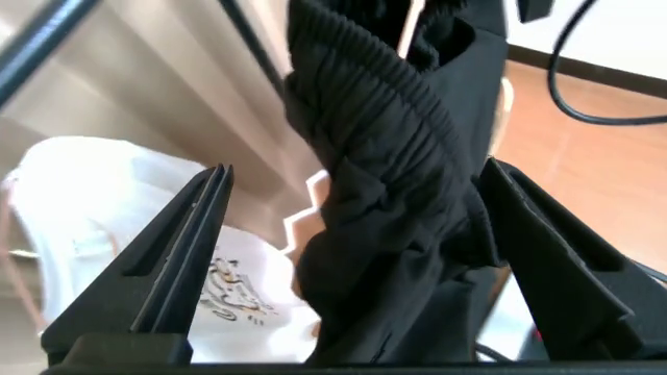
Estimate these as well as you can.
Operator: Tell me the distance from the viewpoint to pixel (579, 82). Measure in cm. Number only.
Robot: 132.9
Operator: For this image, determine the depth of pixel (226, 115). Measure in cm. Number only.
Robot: 80.6
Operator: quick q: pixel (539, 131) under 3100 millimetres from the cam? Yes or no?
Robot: Yes
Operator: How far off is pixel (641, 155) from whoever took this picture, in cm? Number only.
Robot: 121.9
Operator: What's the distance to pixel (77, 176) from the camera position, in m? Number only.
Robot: 0.404
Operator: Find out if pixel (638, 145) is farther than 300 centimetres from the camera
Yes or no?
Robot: No
